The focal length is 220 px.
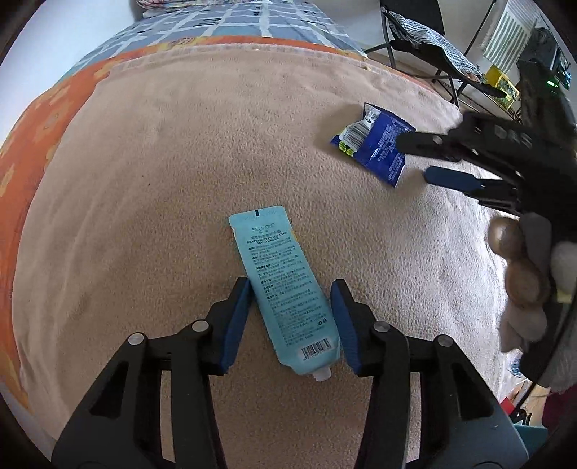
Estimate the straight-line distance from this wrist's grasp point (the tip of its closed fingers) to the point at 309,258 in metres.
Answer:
0.02

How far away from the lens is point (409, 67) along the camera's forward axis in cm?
126.5

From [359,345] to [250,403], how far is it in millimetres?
79

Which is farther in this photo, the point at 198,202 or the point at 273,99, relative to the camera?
the point at 273,99

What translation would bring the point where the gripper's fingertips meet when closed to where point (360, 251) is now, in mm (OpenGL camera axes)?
(47, 19, -12)

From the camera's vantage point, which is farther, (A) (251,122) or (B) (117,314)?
(A) (251,122)

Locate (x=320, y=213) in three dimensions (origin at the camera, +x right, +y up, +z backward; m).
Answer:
(0.021, 0.010, -0.149)

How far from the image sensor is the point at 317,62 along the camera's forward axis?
0.25m

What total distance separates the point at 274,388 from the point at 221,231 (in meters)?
0.10

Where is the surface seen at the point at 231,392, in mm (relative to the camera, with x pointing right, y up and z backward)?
(-32, -91, -96)

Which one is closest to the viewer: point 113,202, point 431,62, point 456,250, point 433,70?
point 113,202

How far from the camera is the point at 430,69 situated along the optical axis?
48.07 inches

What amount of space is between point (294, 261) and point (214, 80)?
212 mm

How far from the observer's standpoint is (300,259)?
128mm

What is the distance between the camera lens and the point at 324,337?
4.22 inches

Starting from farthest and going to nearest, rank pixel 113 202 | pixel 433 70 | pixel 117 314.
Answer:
pixel 433 70, pixel 113 202, pixel 117 314

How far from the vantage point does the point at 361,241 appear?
0.478ft

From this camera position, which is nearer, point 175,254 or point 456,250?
point 175,254

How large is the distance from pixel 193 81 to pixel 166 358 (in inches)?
10.07

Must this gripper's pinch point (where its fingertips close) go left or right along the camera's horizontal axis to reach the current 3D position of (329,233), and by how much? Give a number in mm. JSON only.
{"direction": "right", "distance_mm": 26}

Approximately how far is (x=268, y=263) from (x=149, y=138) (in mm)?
150

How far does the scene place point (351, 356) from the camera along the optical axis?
0.07m

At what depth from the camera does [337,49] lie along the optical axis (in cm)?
34.9

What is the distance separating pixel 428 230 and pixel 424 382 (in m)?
0.14

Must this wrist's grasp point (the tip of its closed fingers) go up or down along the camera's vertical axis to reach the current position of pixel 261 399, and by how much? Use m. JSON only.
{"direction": "down", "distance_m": 0.061}

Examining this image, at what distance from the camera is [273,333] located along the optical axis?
0.354 feet

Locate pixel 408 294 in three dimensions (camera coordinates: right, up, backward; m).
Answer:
(0.083, -0.047, -0.135)
